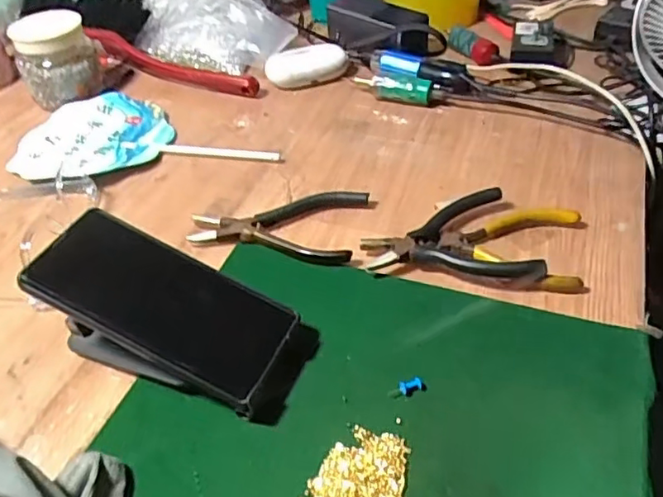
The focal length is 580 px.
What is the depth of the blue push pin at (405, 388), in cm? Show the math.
Edge pixels: (389, 394), (424, 383)
Real size ≈ 2.3 cm
Apparent size = √((424 - 389)² + (394 - 383)²) = 37 px
Depth = focal length · real size / apparent size = 580 · 2.3 / 37 = 36.1 cm
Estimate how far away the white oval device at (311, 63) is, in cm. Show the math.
Edge pixels: (265, 75), (348, 57)
Real size ≈ 9.6 cm
Apparent size = √((348 - 265)² + (75 - 57)²) = 85 px
Depth = focal length · real size / apparent size = 580 · 9.6 / 85 = 65.5 cm
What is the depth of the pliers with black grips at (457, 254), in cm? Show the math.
Edge pixels: (364, 266), (546, 266)
Real size ≈ 13.8 cm
Apparent size = 546 - 364 = 182 px
Depth = focal length · real size / apparent size = 580 · 13.8 / 182 = 44.0 cm
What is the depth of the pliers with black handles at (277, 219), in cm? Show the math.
Edge pixels: (187, 240), (369, 195)
Real size ≈ 15.6 cm
Apparent size = √((369 - 187)² + (240 - 195)²) = 187 px
Depth = focal length · real size / apparent size = 580 · 15.6 / 187 = 48.4 cm
